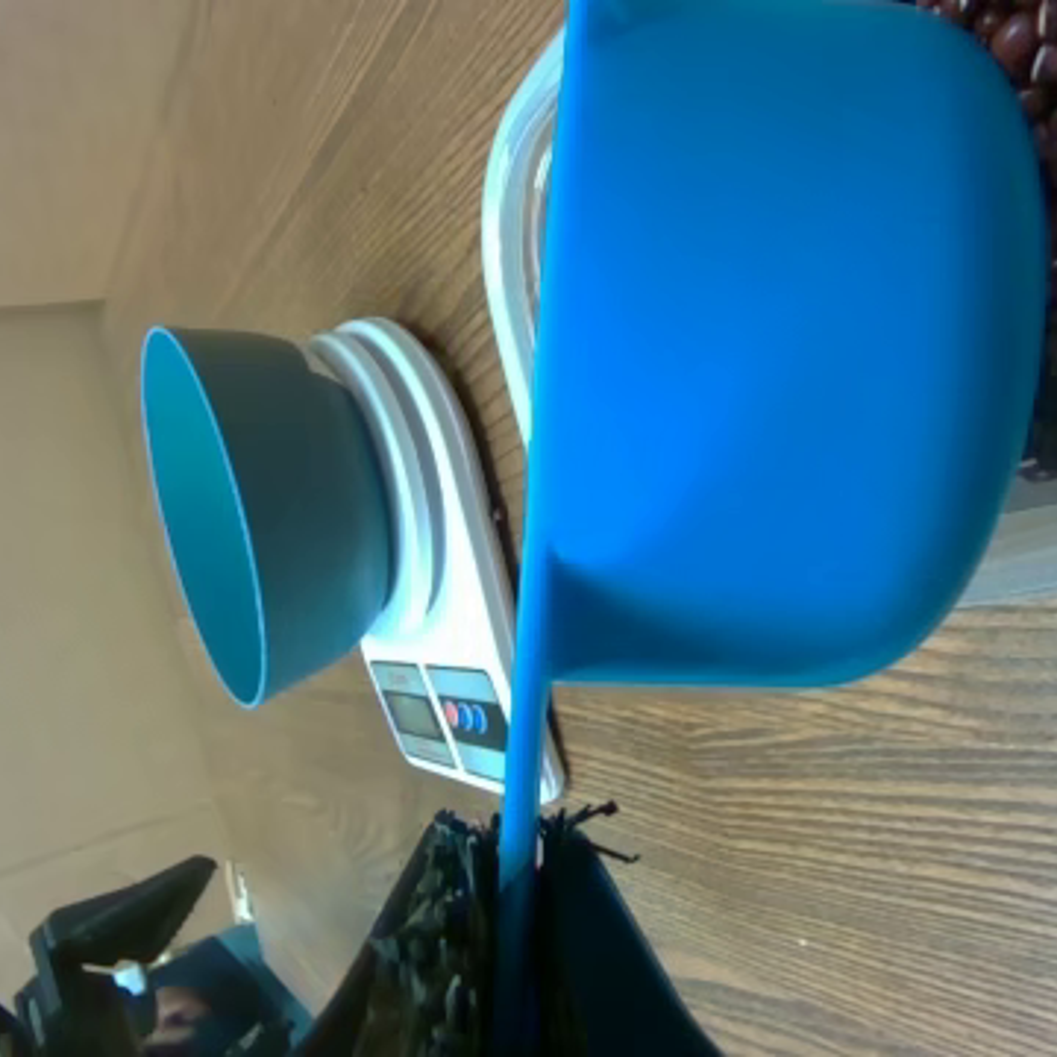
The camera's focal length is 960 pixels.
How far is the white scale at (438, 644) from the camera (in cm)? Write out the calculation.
Real span: about 21.3 cm
Edge pixels: (381, 322), (466, 781)
Span in pixels = sqrt((466 - 381)^2 + (781 - 322)^2) = 467 px
Depth = focal length * real span / span in pixels = 960 * 21.3 / 467 = 43.8 cm
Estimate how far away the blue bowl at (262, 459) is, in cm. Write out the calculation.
Real span: about 13.7 cm
Edge pixels: (228, 334), (316, 672)
Span in pixels = sqrt((316 - 228)^2 + (672 - 334)^2) = 349 px
Depth = focal length * real span / span in pixels = 960 * 13.7 / 349 = 37.7 cm
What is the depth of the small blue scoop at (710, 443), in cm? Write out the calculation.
Real span: about 4.5 cm
Edge pixels: (533, 431), (1013, 465)
Span in pixels = sqrt((1013 - 533)^2 + (465 - 431)^2) = 481 px
Depth = focal length * real span / span in pixels = 960 * 4.5 / 481 = 9.0 cm
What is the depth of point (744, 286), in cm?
8.4
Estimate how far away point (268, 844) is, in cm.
94.2
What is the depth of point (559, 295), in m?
0.083
